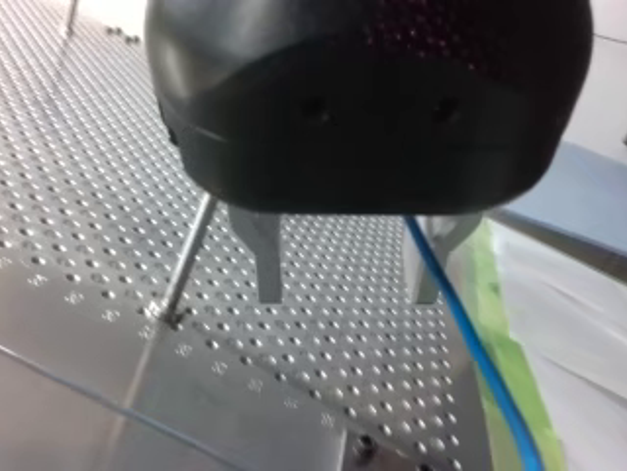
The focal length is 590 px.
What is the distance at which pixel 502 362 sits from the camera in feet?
1.445

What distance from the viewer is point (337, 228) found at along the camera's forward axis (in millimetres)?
551

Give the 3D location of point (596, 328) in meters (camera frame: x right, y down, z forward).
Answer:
(0.319, 0.105, 0.675)

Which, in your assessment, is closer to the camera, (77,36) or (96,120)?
(96,120)

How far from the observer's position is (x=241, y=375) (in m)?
0.296

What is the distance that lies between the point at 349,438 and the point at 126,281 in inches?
5.85

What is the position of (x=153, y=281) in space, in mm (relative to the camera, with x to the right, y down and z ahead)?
(-92, 26, 340)

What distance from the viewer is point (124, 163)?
1.540 feet

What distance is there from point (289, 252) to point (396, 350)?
117 millimetres

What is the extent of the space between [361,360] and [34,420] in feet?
0.630

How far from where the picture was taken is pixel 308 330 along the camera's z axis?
0.363 metres

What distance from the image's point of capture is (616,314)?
2.488 ft

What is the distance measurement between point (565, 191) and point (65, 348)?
3.231 feet

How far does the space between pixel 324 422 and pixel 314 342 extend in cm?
7.2

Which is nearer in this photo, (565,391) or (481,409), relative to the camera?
(481,409)

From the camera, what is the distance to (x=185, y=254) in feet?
0.993

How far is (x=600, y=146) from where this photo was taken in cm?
149.3

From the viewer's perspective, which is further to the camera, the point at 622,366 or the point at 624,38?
the point at 624,38

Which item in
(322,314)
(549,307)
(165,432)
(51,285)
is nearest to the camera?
(165,432)

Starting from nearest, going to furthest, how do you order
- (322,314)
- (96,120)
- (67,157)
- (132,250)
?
(132,250)
(322,314)
(67,157)
(96,120)

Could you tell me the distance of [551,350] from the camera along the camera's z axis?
51.2cm

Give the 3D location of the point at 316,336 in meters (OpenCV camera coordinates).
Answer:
(0.002, 0.061, 0.360)

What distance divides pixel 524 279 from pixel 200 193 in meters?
0.388
